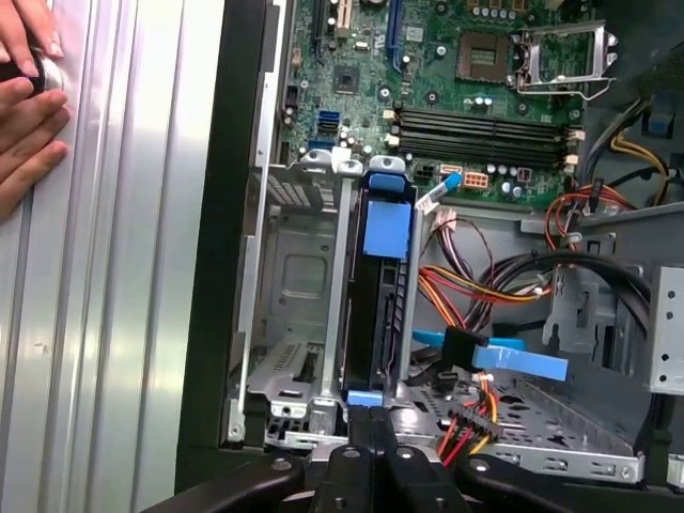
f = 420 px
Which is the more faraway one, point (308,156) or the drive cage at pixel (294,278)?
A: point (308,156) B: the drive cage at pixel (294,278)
B
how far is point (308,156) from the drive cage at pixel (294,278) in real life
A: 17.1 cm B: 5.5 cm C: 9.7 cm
A
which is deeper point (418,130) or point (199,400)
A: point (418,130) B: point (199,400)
A
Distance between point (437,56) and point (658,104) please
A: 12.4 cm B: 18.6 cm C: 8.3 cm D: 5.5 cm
B
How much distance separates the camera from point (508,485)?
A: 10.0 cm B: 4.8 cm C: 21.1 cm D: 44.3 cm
A
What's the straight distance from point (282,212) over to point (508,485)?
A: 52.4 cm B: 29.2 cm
B
